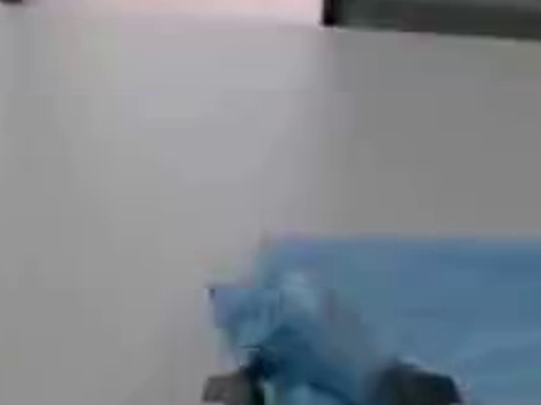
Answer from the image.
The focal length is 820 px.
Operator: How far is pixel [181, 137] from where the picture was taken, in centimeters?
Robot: Approximately 35.8 centimeters
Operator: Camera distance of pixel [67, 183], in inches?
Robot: Approximately 12.5 inches
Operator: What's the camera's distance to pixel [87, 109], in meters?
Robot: Approximately 0.380 meters
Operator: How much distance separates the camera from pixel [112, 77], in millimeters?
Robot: Approximately 418 millimeters
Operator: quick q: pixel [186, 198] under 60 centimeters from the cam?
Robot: Yes
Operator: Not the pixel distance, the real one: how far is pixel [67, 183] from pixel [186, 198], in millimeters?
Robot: Approximately 48 millimeters
